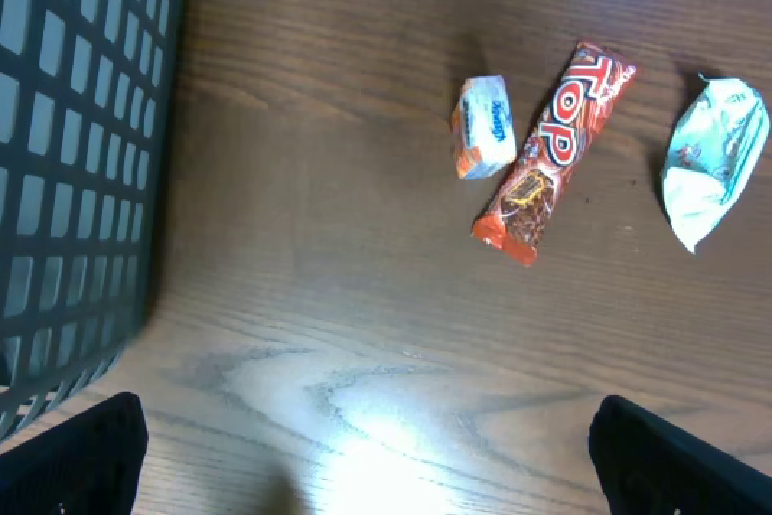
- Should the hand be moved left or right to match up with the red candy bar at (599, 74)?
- right
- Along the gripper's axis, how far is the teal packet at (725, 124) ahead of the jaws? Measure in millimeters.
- 253 mm
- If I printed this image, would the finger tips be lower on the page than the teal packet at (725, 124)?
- yes
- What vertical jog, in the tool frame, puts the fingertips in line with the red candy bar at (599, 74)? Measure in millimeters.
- up by 42 mm
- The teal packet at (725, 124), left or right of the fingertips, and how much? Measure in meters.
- right by 0.245 m
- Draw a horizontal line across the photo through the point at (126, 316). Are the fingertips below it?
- yes
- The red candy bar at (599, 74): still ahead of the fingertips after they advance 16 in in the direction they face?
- no
